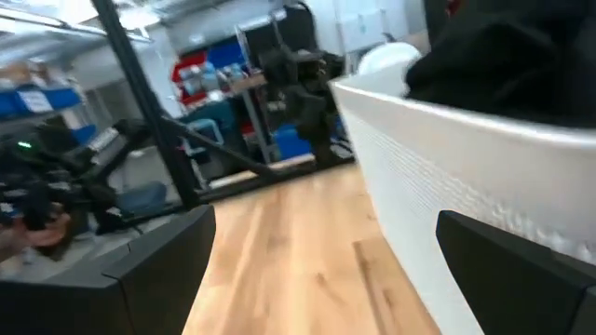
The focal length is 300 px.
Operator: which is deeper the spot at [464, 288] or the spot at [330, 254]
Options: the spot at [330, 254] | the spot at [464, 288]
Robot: the spot at [330, 254]
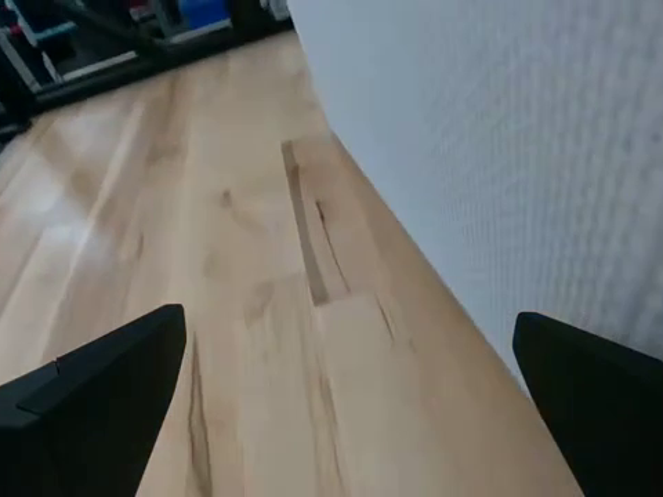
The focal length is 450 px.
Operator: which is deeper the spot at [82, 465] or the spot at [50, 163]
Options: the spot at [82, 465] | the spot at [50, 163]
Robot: the spot at [50, 163]
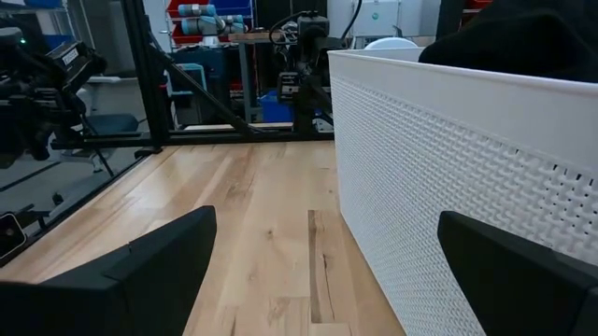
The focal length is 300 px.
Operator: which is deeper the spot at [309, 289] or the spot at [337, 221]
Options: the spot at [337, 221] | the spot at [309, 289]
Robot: the spot at [337, 221]
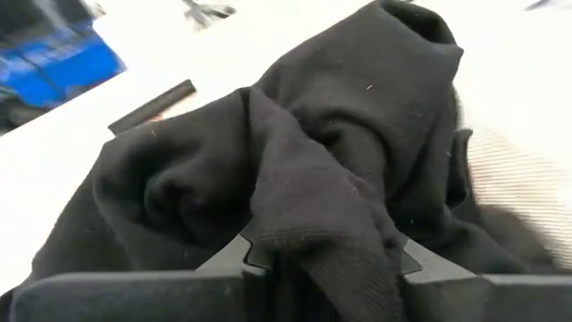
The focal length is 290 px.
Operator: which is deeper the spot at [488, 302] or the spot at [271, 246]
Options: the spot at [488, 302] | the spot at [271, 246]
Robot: the spot at [271, 246]
